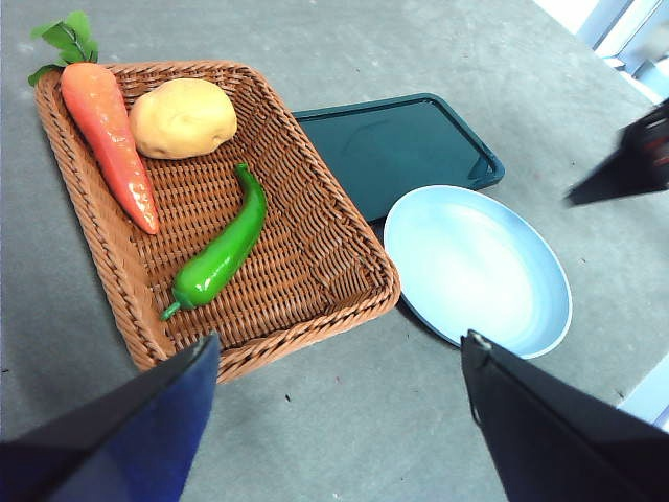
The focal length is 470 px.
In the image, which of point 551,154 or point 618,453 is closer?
point 618,453

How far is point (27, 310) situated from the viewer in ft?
1.078

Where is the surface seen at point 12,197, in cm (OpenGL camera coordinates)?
(-25.9, 4.3, -37.3)

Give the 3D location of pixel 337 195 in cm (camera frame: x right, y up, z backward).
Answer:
(-0.4, 4.7, -39.5)

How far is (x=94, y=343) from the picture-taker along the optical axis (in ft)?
1.080

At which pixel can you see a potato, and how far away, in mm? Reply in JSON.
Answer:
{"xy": [183, 118], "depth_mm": 392}

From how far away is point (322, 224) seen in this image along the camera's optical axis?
405 millimetres

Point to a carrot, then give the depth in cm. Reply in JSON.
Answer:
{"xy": [108, 141], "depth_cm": 36.2}

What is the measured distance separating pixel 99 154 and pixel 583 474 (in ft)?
1.248

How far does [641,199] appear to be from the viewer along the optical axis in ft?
2.215

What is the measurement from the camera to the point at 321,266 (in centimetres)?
40.7

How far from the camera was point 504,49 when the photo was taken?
0.821 m

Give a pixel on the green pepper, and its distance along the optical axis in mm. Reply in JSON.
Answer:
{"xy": [221, 257], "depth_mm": 353}

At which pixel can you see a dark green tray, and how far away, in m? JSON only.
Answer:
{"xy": [397, 145], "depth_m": 0.565}

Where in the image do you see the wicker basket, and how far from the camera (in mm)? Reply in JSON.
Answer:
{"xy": [313, 261], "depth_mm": 412}

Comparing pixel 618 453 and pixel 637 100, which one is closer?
pixel 618 453

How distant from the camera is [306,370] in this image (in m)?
0.367

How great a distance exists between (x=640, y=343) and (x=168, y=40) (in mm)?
616

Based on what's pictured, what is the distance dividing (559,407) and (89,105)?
38.4 cm

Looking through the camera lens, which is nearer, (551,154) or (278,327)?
(278,327)

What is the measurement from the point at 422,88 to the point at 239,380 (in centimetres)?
48.8

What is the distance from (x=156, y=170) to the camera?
1.370 ft
